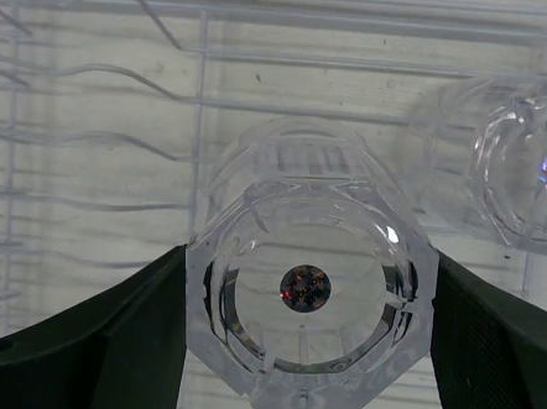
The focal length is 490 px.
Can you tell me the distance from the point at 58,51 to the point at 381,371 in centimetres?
26.3

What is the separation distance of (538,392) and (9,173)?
12.50 inches

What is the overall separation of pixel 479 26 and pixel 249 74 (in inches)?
5.23

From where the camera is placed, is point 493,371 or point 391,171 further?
point 391,171

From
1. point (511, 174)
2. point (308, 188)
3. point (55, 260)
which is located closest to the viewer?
point (308, 188)

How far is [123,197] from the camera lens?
0.988 ft

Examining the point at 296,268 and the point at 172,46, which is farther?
the point at 172,46

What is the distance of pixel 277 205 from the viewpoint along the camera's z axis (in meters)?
0.12

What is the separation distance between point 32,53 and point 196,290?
238 millimetres

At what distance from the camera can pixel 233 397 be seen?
1.026 feet

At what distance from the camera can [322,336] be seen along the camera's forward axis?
0.13m

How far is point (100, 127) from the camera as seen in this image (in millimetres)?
297

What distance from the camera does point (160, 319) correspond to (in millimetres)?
107

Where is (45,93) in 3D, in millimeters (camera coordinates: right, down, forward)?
(-136, -67, 297)

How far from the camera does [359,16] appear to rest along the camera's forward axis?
26.7cm

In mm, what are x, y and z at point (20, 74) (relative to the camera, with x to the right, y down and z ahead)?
(-151, -78, 298)

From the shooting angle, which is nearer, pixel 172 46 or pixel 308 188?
pixel 308 188

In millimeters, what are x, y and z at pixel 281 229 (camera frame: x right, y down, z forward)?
(2, 6, 120)

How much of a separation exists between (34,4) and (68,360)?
283 mm

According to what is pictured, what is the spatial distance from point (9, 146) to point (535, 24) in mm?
317

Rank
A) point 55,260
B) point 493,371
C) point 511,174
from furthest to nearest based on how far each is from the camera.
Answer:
point 55,260, point 511,174, point 493,371

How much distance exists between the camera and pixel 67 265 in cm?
31.3

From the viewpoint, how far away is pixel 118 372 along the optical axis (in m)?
0.09
